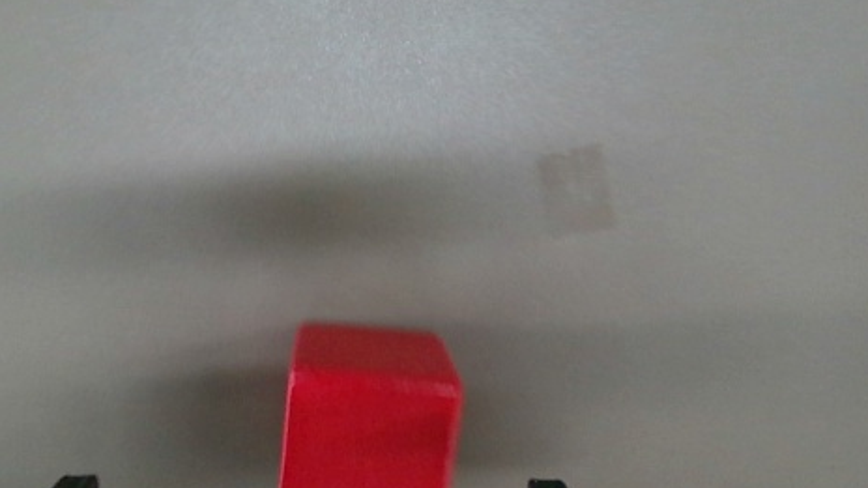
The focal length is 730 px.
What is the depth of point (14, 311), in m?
0.25
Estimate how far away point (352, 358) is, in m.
0.22
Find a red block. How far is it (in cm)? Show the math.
Position in the image: (375, 391)
Edges: (284, 425), (456, 440)
Apparent size = √((456 − 284)² + (440 − 425)²) = 173 px
Physical size ≈ 4.9 cm
Depth = focal length × physical size ÷ apparent size = 730 × 4.9 ÷ 173 = 20.7 cm
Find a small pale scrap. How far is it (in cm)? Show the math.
Position in the image: (573, 180)
Edges: (568, 152), (582, 230)
Apparent size = √((582 − 568)² + (230 − 152)²) = 79 px
Physical size ≈ 2.8 cm
Depth = focal length × physical size ÷ apparent size = 730 × 2.8 ÷ 79 = 25.9 cm
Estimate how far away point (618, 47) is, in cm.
24.4
